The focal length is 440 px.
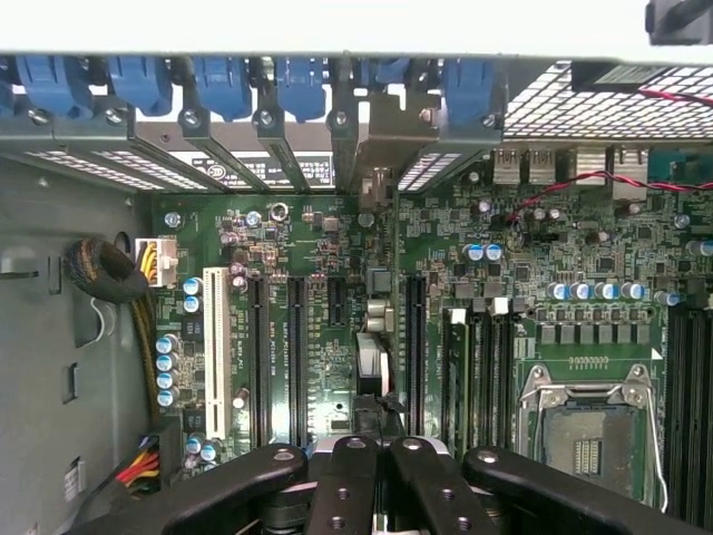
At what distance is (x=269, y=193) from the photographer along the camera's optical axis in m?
0.228

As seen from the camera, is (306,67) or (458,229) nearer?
(306,67)

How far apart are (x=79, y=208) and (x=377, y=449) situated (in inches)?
5.96

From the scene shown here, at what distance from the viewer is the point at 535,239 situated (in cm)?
22.3

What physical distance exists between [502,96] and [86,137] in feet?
0.375

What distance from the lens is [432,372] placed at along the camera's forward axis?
233mm

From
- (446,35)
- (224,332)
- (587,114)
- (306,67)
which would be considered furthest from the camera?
(224,332)

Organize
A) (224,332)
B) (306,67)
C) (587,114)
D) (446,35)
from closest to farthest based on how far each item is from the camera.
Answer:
(446,35), (306,67), (587,114), (224,332)

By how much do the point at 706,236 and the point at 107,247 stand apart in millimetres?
300

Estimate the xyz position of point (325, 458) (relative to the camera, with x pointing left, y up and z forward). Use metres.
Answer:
(0.007, -0.044, 0.103)

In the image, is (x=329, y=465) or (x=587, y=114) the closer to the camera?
(x=329, y=465)

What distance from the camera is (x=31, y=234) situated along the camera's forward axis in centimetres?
14.9

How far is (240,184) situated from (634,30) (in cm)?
16.4

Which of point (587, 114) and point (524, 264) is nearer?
point (587, 114)

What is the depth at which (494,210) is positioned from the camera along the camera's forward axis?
0.230 meters

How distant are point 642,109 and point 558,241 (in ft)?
0.292

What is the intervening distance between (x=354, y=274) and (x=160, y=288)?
3.97 inches

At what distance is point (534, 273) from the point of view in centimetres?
23.3

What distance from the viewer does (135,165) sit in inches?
6.09

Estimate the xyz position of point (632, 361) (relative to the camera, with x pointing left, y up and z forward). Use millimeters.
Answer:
(-151, -49, 237)

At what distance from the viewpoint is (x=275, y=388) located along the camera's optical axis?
0.231 meters

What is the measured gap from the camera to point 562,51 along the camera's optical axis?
0.080m

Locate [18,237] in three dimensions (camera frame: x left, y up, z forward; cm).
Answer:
(11.1, 1.1, 14.2)
